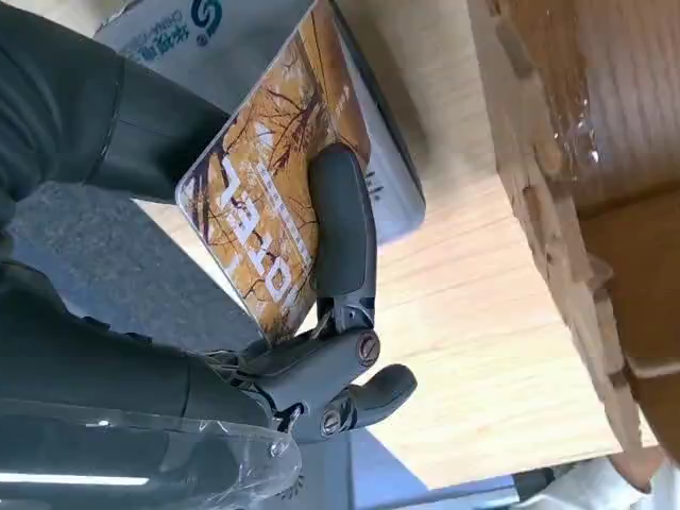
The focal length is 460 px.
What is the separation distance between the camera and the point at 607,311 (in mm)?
104

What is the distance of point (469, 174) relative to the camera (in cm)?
21.3

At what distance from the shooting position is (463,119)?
193 millimetres

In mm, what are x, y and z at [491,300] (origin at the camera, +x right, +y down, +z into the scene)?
(93, 28, 282)

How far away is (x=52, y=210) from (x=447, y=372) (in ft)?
3.593

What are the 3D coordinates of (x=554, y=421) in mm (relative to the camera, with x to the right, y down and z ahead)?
(198, 154, 425)

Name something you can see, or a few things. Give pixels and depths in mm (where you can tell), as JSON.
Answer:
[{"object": "card", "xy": [270, 223]}, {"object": "grey sensor", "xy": [381, 159], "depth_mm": 170}]

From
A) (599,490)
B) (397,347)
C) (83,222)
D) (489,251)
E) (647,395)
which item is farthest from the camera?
(83,222)

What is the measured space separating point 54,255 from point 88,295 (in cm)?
17.1

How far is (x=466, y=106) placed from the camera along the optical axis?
0.189m

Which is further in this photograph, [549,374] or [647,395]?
[549,374]

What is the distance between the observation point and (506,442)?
0.454 meters

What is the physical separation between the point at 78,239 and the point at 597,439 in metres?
1.186

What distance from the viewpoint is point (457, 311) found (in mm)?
290

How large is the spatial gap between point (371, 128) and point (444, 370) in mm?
230

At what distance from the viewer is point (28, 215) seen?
1.100 metres

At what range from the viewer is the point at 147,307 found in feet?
4.509

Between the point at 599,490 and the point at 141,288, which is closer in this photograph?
the point at 599,490
